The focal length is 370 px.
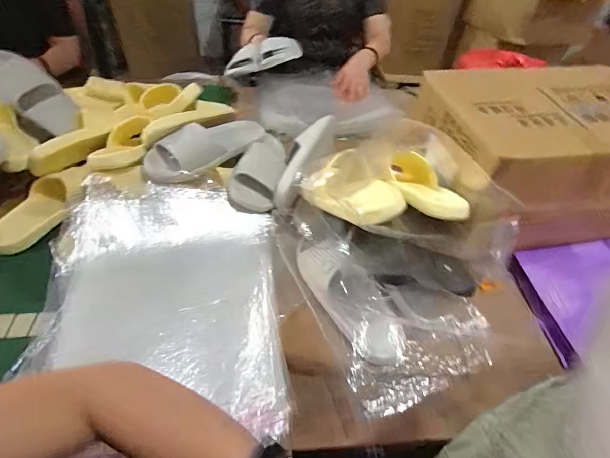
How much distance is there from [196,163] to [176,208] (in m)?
0.108

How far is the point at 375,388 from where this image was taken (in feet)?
1.709

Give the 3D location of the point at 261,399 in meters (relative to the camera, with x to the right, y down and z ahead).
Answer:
(-0.057, 0.222, 0.475)

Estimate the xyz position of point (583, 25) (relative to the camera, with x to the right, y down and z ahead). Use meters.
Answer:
(1.311, -0.958, 1.717)

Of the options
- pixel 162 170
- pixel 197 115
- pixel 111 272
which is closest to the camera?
pixel 111 272

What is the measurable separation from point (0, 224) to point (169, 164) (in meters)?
0.304

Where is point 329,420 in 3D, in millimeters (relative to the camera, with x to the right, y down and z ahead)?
(33, 259, 495)

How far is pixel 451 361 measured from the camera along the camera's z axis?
551 millimetres

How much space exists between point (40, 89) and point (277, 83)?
574mm

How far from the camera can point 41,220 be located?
0.647m

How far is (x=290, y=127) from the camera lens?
0.883m

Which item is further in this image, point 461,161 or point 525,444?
point 461,161

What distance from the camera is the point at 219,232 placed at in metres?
0.651

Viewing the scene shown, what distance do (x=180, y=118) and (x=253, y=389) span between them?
51.3cm

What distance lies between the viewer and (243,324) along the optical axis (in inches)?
21.83

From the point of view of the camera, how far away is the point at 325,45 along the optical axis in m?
1.187

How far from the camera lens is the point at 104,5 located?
197.4cm

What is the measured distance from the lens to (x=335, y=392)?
51.2 centimetres

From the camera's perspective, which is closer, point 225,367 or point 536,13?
point 225,367

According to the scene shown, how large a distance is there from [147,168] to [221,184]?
0.129 meters

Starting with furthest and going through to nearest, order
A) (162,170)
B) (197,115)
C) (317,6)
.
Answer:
(317,6) > (197,115) > (162,170)

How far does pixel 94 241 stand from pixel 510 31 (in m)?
2.049

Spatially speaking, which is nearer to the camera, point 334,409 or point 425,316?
point 334,409
